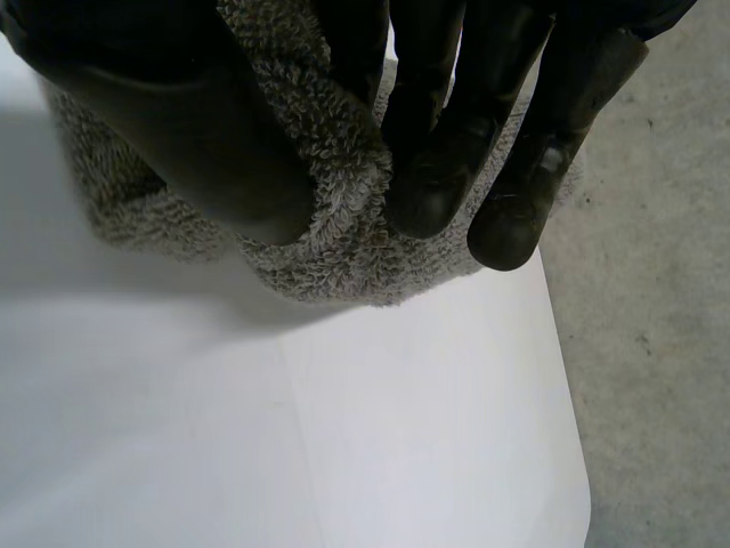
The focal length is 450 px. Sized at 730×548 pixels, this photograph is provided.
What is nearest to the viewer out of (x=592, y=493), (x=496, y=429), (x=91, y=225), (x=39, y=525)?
(x=39, y=525)

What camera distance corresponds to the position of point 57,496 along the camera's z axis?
0.128m

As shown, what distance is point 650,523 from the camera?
2.023 feet

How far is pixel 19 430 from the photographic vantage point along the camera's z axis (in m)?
0.124

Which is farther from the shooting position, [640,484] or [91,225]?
[640,484]

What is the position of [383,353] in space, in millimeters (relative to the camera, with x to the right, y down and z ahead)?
(14, 51, 277)

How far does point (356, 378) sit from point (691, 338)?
529 mm

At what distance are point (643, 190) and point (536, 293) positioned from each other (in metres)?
0.191

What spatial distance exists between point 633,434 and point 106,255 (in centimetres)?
69.6

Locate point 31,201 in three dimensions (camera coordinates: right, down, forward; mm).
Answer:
(-100, -21, 135)

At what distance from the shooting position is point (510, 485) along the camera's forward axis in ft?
1.326

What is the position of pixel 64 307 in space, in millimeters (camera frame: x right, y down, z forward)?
(-92, 12, 138)

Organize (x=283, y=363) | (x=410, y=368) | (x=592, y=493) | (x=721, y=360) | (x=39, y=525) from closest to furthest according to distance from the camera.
1. (x=39, y=525)
2. (x=283, y=363)
3. (x=410, y=368)
4. (x=721, y=360)
5. (x=592, y=493)

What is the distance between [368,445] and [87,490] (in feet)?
0.487

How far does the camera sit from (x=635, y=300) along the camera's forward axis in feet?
1.962

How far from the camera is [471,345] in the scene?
38.5 centimetres

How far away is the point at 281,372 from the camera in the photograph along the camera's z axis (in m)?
0.207

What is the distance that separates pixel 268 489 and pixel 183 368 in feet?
0.217

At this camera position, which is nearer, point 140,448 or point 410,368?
point 140,448

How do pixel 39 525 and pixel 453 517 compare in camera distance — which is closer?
pixel 39 525

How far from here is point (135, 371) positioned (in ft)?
0.502

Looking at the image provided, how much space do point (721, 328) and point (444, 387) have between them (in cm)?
44.1

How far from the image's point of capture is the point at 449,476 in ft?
1.042
